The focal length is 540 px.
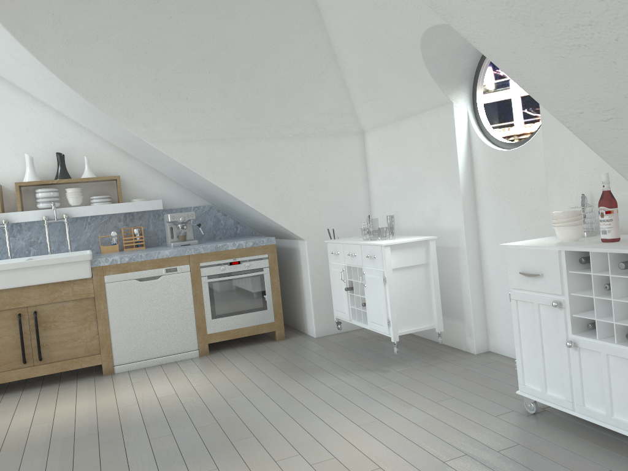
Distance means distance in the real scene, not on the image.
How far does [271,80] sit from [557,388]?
120 inches

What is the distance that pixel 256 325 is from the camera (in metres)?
4.97

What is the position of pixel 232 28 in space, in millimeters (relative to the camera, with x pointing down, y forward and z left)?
(-1370, 3906, 584)

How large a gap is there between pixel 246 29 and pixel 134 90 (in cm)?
100

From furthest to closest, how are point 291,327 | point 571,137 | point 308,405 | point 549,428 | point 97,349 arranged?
1. point 291,327
2. point 97,349
3. point 308,405
4. point 571,137
5. point 549,428

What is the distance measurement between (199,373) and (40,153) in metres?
2.65

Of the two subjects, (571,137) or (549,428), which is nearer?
(549,428)

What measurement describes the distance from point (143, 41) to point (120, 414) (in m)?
2.53

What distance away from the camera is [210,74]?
4224 mm

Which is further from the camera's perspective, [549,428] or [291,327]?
[291,327]

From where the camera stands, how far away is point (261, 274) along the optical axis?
500 centimetres

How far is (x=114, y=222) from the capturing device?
5.38 m

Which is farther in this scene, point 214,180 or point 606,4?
point 214,180

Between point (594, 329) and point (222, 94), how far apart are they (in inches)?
125

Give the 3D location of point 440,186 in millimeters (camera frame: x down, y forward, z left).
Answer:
(-253, 4239, -983)

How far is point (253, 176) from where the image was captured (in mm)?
4823

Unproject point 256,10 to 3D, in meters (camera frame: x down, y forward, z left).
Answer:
(-1.47, 3.82, 0.41)

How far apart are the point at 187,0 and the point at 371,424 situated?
2.89m

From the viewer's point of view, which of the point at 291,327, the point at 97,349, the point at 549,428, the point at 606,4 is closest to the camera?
the point at 606,4

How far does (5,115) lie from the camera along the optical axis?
5.05 meters

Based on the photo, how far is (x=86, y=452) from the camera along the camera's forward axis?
297 centimetres

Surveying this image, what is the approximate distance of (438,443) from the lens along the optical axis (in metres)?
2.67

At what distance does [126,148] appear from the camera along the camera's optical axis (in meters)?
5.23
